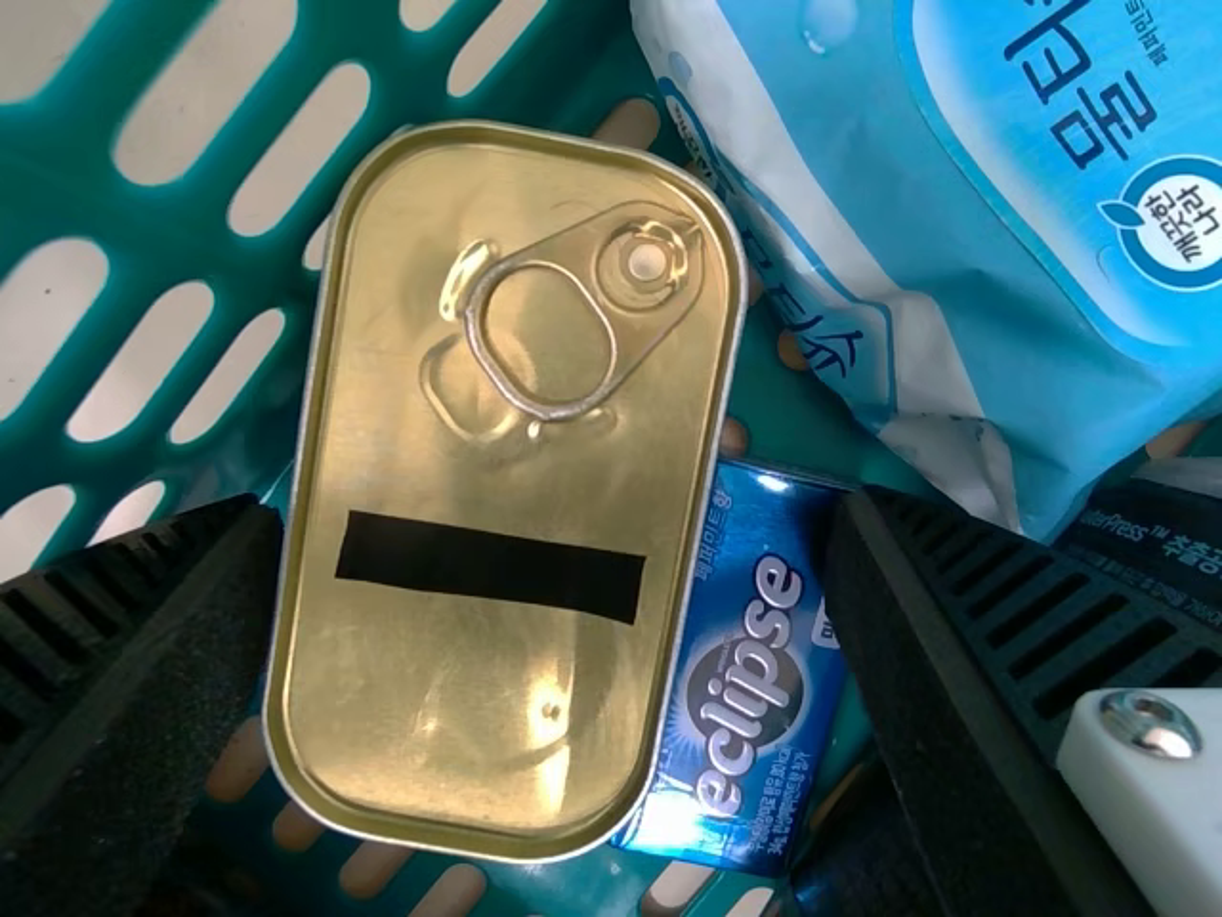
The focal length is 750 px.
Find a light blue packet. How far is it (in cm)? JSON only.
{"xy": [972, 251], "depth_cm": 11.2}
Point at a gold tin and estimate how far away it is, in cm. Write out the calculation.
Position in the image: (503, 505)
Edge pixels: (426, 848), (562, 138)
Size in pixels = √((562 - 426)² + (848 - 138)²) = 723 px
Physical size ≈ 10.0 cm
Distance from the camera = focal length × physical size / size in pixels = 750 × 10.0 / 723 = 10.4 cm
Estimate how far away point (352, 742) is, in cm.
10.6
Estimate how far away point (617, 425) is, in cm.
10.4
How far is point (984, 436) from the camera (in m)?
0.122
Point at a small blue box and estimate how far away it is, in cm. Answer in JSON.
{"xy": [739, 690], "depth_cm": 13.4}
